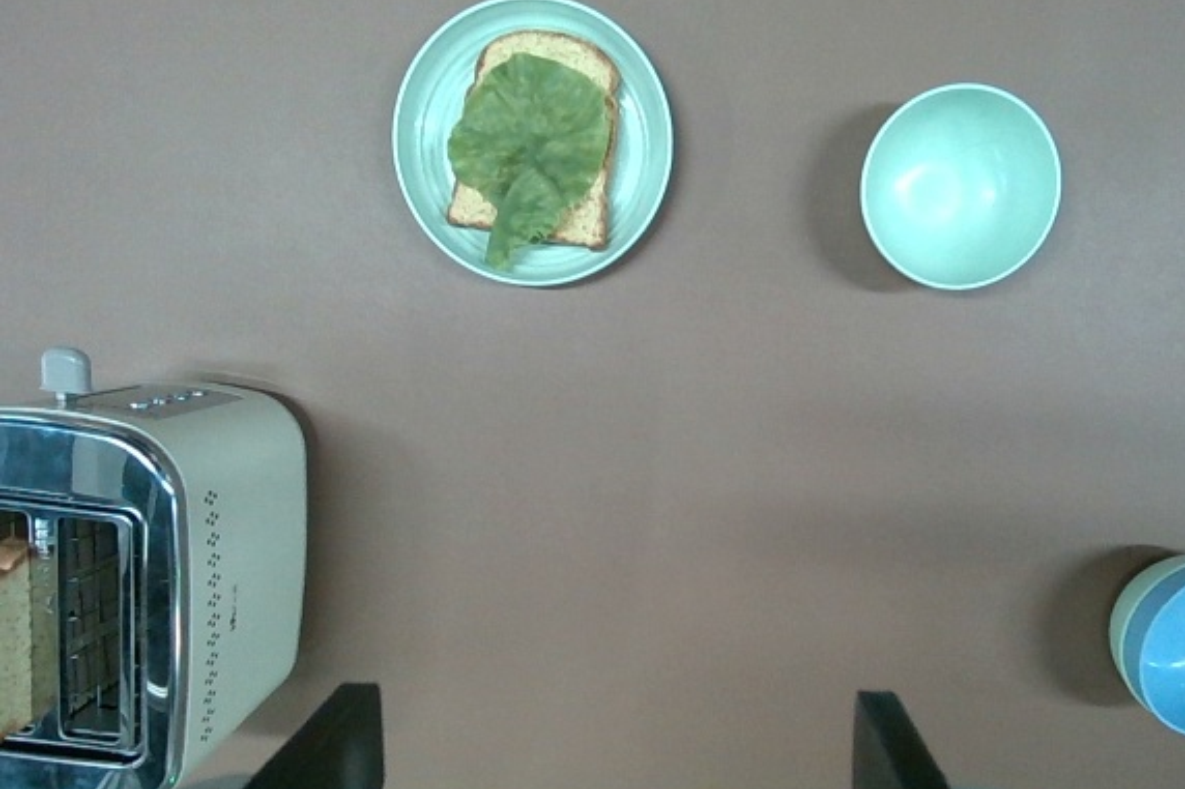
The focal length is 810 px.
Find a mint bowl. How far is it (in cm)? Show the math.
Location: (960, 187)
Edges: (961, 83), (961, 288)
Size in pixels = 288 - 83 = 205 px
Physical size ~ 13.7 cm
Depth = focal length * physical size / size in pixels = 810 * 13.7 / 205 = 54.1 cm
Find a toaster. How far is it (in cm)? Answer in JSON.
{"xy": [146, 591], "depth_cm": 46.7}
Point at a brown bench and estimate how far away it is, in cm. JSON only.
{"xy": [684, 487], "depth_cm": 63.1}
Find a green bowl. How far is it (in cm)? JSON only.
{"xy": [1119, 611], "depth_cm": 61.1}
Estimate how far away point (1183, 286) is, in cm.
60.0
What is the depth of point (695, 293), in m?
0.61
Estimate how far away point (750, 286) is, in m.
0.61
